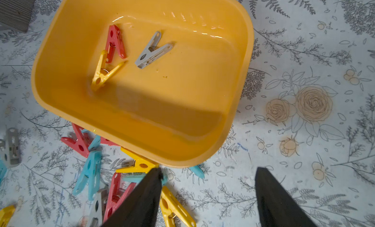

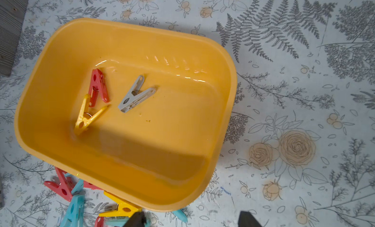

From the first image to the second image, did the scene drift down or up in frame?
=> Down
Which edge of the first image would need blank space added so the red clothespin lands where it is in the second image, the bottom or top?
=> Top
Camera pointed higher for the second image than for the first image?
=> Yes
